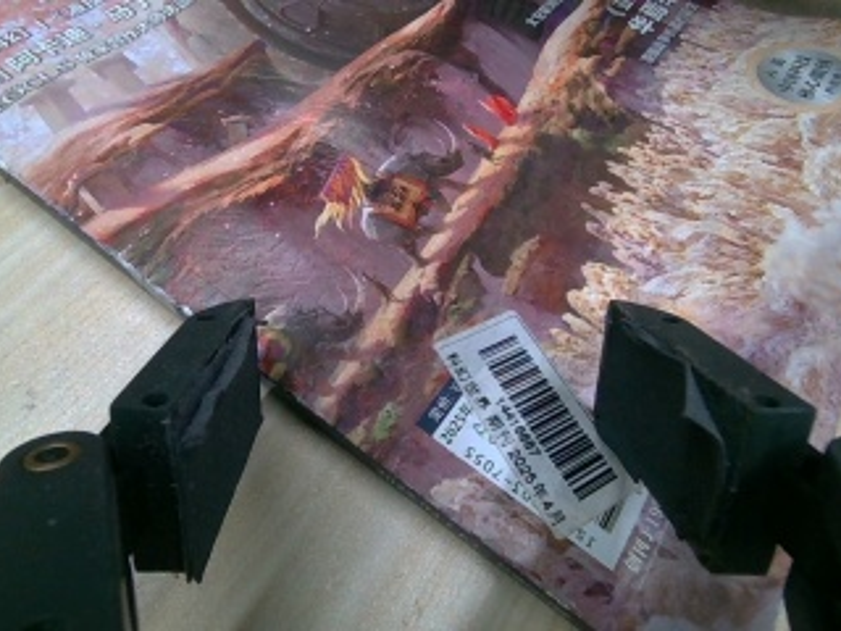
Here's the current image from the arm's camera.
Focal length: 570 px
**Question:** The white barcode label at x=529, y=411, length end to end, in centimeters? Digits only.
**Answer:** 4.1

